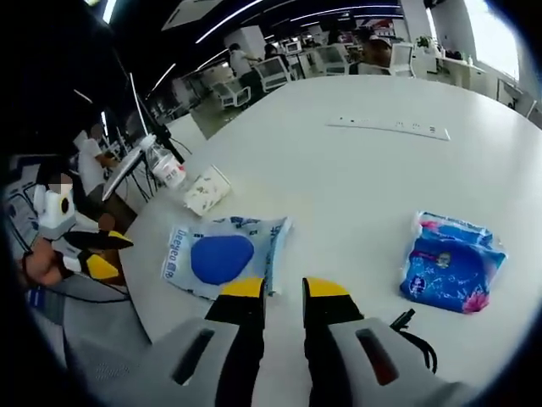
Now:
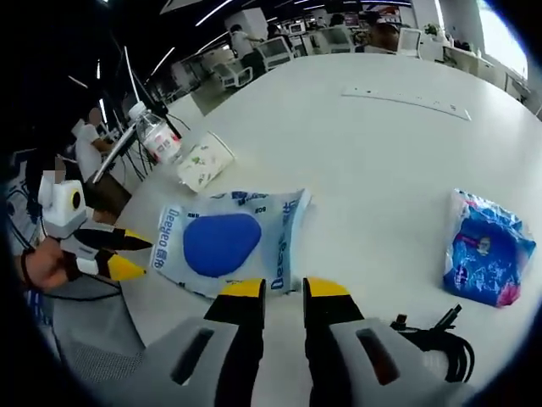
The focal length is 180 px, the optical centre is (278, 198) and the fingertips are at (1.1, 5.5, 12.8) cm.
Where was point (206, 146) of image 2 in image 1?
[208, 177]
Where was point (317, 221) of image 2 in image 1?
[298, 242]
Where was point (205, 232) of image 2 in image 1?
[208, 249]
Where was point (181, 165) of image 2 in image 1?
[188, 193]
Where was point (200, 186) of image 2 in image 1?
[203, 210]
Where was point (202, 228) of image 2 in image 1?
[206, 246]
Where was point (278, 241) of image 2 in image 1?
[266, 257]
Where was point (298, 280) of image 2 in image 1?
[279, 293]
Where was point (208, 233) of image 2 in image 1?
[211, 250]
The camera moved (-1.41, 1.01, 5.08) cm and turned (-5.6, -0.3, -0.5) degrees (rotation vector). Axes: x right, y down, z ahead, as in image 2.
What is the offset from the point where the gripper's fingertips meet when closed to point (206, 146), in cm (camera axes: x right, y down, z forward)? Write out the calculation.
Same point in image 1: (208, 177)
Lens distortion: too large to triangulate
Depth ≈ 23.1 cm
Right of the camera ≈ -10.2 cm
Down from the camera ≈ -7.4 cm
From the fingertips = (right, down, depth) − fingertips = (-10.2, -7.4, 23.1) − (1.1, 5.5, 12.8) = (-11.3, -12.9, 10.3) cm
Between the fingers? no
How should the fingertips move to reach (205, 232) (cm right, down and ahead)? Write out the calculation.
Same point in image 1: (208, 249)
Lens distortion: small
With the camera's turn undone = (208, 249) rotated by (5.6, 0.3, 0.5) degrees = (210, 230)
Parallax in x = 210 − 205 = 5 px, too small to triangulate
Depth ≈ 19.4 cm
Right of the camera ≈ -8.6 cm
Down from the camera ≈ 4.0 cm
From the fingertips = (right, down, depth) − fingertips = (-8.6, 4.0, 19.4) − (1.1, 5.5, 12.8) = (-9.7, -1.5, 6.6) cm
Between the fingers? no
